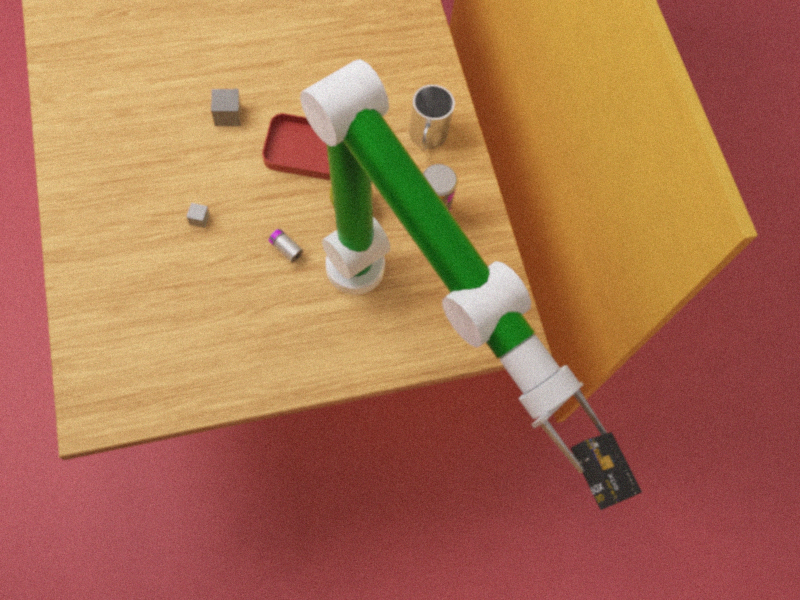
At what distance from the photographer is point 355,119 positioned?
1.098 meters

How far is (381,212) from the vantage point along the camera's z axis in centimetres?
160.3

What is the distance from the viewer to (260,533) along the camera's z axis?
1936mm

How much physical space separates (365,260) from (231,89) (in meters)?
0.478

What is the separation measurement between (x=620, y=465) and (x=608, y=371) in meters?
0.600

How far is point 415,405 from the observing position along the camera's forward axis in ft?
6.826

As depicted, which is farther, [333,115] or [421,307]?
[421,307]

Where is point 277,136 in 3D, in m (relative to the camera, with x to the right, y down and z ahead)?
(-0.244, -0.326, 1.648)

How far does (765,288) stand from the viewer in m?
2.279

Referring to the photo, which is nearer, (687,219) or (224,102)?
(687,219)

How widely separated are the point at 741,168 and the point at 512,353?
1.637 metres

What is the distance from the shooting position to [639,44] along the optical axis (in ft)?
4.317

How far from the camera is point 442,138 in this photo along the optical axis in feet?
5.400

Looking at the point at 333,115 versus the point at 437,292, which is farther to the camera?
the point at 437,292

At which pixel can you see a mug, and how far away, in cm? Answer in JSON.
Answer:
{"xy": [431, 107], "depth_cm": 166.4}

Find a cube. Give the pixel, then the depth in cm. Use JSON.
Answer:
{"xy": [226, 107], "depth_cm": 160.7}

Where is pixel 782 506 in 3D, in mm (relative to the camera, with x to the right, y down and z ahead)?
(950, 513, 2050)

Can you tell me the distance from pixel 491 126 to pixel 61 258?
114.3 centimetres

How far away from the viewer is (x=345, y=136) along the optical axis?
111.3 cm
